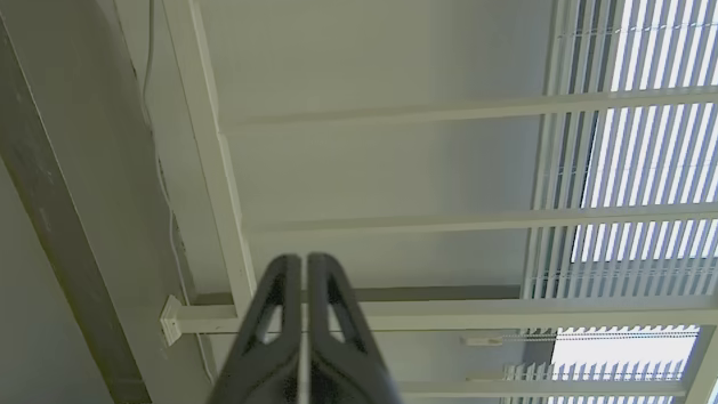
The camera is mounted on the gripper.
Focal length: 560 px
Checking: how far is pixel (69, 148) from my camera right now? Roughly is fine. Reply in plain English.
Pixel (69, 148) lies at roughly 28 inches from the camera.
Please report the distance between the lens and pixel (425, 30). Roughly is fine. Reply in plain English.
Seen from the camera, pixel (425, 30) lies at a depth of 38 inches.
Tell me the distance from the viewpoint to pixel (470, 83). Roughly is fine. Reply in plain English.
Seen from the camera, pixel (470, 83) lies at a depth of 40 inches.
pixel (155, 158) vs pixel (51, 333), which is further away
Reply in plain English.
Measured from the camera, the farther of pixel (155, 158) and pixel (51, 333) is pixel (155, 158).
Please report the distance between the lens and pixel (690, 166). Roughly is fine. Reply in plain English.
Judging by eye, pixel (690, 166) is 37 inches from the camera.
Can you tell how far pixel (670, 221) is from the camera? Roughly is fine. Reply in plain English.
The camera depth at pixel (670, 221) is 37 inches.
